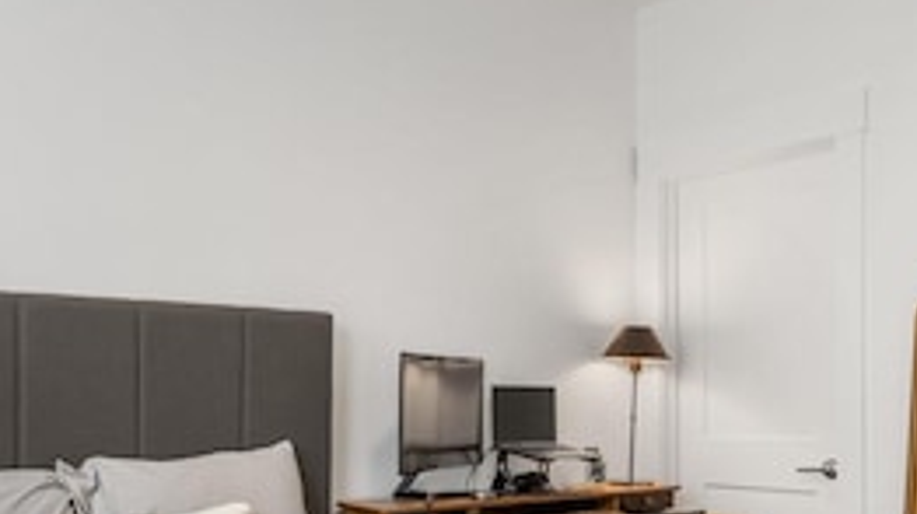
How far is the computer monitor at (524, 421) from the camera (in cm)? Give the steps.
Edges: (491, 417), (557, 417)
Physical size ≈ 25.3 cm
Apparent size = 557 − 491 = 66 px
Focal length ≈ 1020 px
Distance from the camera = focal length × physical size ÷ apparent size = 1020 × 25.3 ÷ 66 = 391.0 cm
